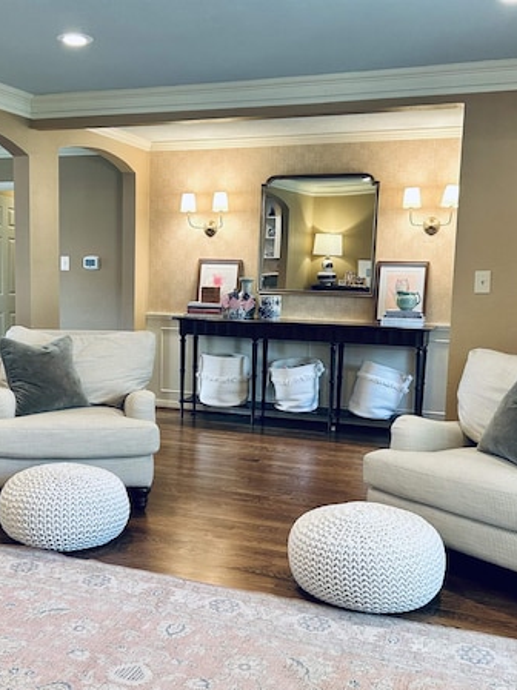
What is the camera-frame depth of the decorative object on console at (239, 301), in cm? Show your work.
Edges: (242, 277), (242, 319)
True size across the line of sight ~ 35.0 cm
Size in the image = 319 - 277 = 42 px
Focal length ~ 680 px
Distance from the camera = focal length * true size / size in the image = 680 * 35.0 / 42 = 566.7 cm
